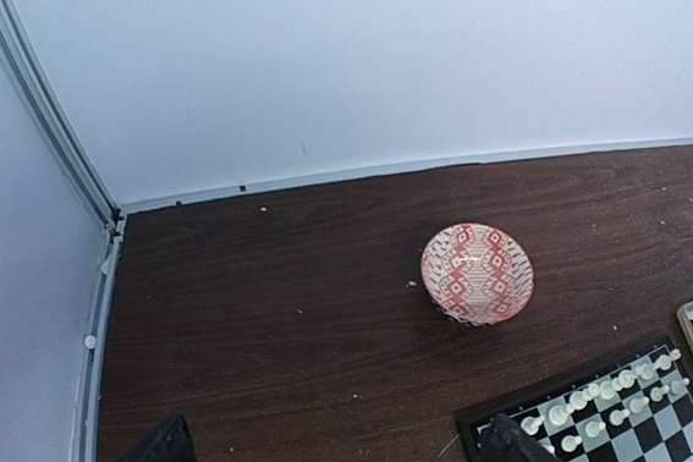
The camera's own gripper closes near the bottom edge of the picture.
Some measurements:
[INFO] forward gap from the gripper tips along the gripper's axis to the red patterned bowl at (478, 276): 0.32 m
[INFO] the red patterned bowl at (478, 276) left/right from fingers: right 0.16 m
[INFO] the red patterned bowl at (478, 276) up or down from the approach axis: down
